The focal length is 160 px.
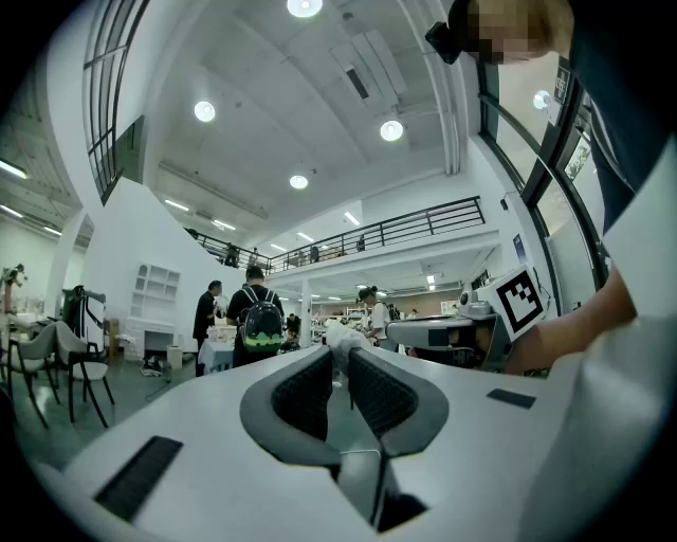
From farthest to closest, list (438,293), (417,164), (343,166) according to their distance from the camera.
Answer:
(438,293) > (343,166) > (417,164)

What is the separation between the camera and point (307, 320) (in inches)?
249.68

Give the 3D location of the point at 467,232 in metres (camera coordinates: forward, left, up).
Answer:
(3.924, -3.771, 1.031)

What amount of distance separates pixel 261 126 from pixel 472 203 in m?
7.94

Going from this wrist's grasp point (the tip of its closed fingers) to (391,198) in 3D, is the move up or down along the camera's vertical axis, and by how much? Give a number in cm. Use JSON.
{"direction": "up", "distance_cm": 294.8}

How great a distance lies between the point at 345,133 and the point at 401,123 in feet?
7.03

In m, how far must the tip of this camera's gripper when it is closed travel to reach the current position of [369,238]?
6.17

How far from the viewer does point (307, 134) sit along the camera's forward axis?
5052mm

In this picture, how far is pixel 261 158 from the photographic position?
569.4 cm

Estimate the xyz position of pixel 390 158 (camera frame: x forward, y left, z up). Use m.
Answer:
(6.147, -2.301, 4.886)

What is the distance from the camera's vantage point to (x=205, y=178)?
5885 mm

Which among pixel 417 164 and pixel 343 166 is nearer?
pixel 417 164

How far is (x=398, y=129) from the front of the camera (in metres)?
3.92

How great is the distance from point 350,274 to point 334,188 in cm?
438.4

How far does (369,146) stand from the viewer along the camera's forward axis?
5.66m

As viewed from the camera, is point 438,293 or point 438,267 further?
point 438,293

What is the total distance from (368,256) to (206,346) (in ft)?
16.07

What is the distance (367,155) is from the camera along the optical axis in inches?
236.96

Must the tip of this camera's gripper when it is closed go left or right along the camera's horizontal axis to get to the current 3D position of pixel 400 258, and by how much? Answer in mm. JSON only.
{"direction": "right", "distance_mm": 1948}

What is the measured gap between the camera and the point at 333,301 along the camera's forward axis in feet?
35.23

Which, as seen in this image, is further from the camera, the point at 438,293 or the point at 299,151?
the point at 438,293

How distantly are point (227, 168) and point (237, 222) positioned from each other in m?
4.56

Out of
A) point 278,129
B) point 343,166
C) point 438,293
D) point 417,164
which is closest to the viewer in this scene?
point 278,129

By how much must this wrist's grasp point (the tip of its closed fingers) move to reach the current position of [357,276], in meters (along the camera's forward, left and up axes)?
(6.500, -0.726, -0.351)

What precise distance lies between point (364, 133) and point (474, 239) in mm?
5476

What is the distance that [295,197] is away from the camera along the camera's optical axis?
26.919ft

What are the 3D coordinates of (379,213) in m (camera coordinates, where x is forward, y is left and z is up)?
(6.388, -1.667, 2.264)
